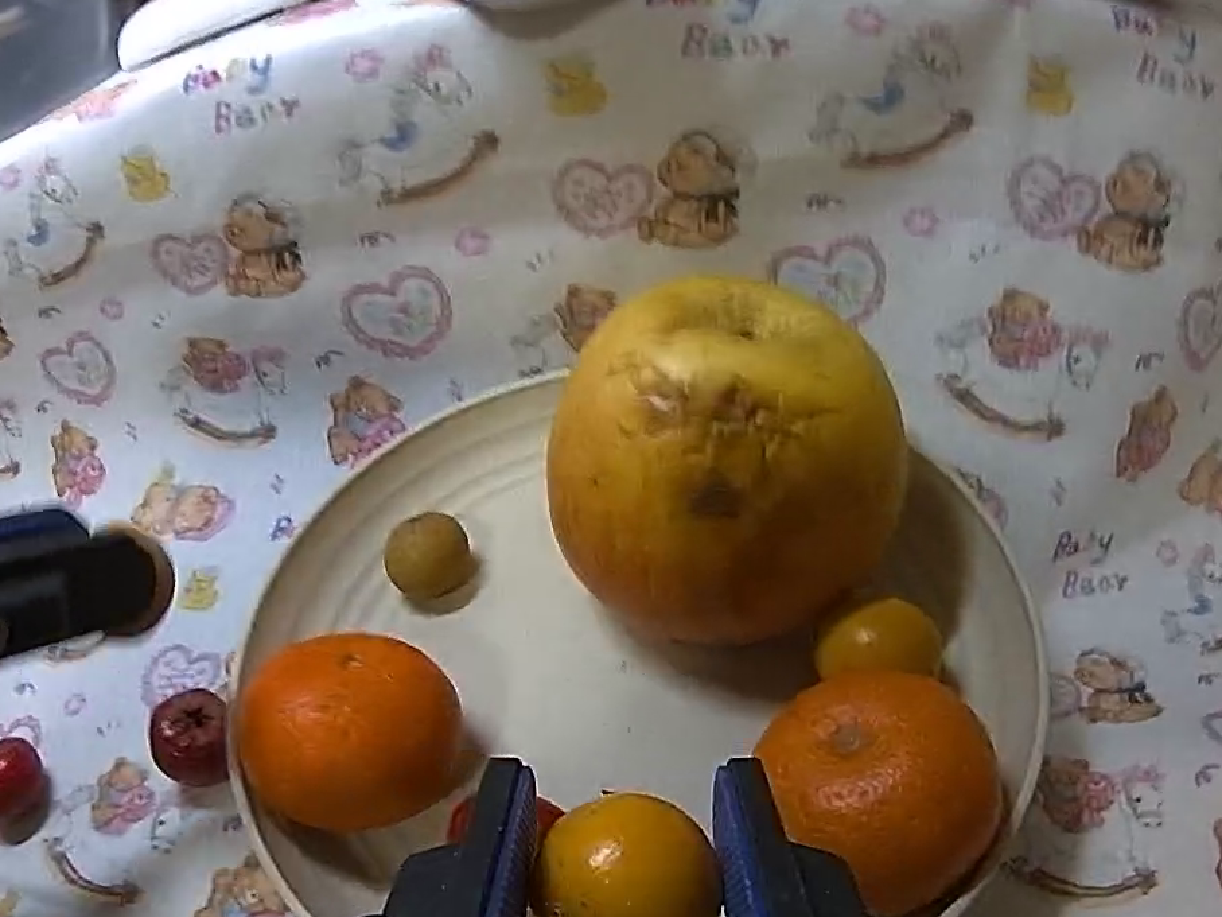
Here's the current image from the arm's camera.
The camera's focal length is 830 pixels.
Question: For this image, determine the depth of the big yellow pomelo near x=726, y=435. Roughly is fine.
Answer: 159 millimeters

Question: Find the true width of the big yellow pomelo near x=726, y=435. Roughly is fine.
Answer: 79 millimeters

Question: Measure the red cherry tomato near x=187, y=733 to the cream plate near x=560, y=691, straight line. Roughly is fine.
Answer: 97 millimeters

